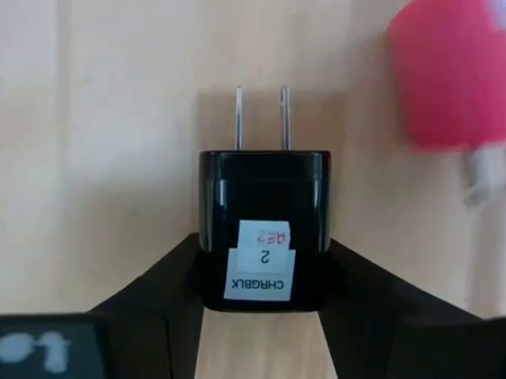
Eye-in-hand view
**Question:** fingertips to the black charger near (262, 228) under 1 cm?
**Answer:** no

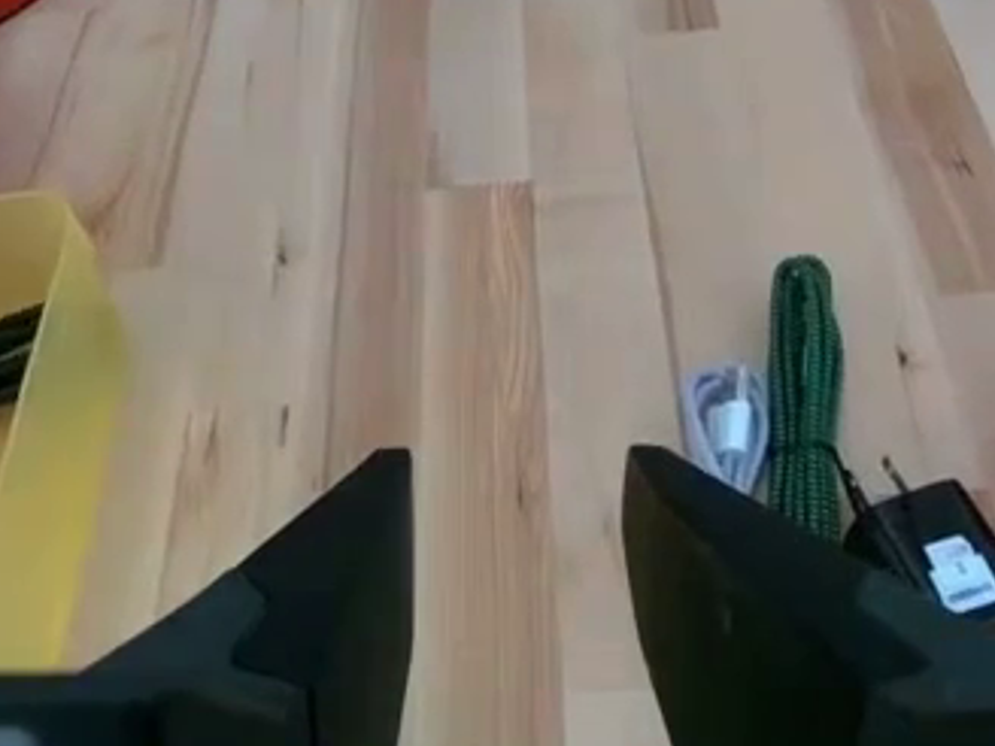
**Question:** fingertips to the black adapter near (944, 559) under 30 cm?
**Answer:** yes

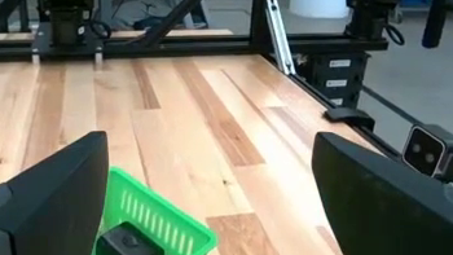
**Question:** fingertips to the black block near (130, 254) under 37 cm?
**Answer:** yes

